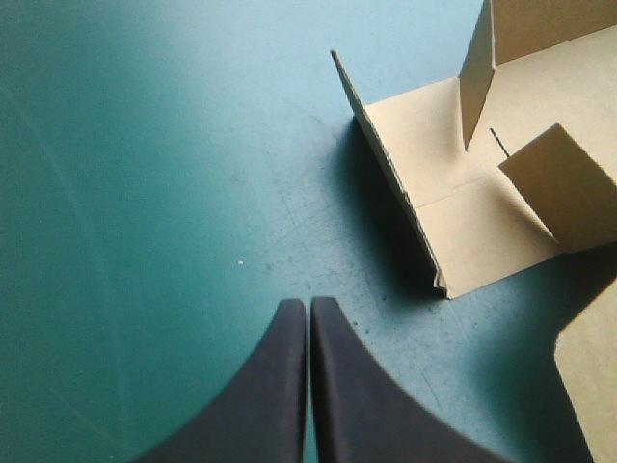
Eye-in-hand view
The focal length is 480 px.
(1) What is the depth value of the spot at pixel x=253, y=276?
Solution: 36.0 centimeters.
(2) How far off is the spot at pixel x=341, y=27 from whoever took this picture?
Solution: 44.4 centimeters.
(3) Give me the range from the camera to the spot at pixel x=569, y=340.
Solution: 26.8 centimeters.
